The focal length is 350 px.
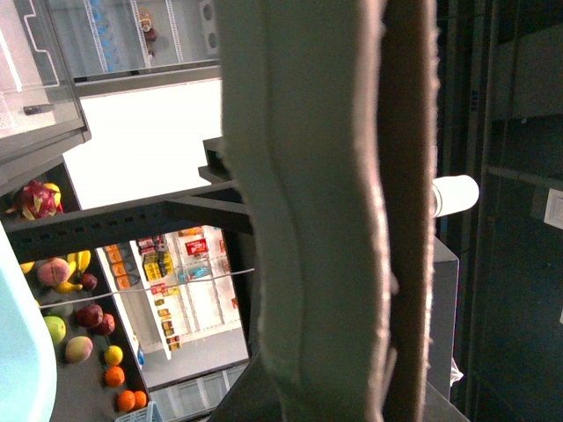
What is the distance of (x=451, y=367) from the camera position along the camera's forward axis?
8.84 inches

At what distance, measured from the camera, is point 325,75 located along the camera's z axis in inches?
2.03

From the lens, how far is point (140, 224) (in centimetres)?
56.8

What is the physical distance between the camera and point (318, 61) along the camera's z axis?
5.1 centimetres

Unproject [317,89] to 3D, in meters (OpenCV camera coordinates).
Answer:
(0.005, -0.019, 0.052)

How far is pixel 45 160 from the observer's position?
2.876 feet

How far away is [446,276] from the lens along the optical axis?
0.201 meters

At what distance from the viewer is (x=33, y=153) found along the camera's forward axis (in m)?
0.817

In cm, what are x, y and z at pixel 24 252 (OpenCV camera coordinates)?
(-39.5, 5.9, 53.4)

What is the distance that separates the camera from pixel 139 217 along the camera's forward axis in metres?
0.563

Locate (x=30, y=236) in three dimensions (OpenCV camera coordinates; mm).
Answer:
(-380, 33, 526)

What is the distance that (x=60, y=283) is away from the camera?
104.7cm
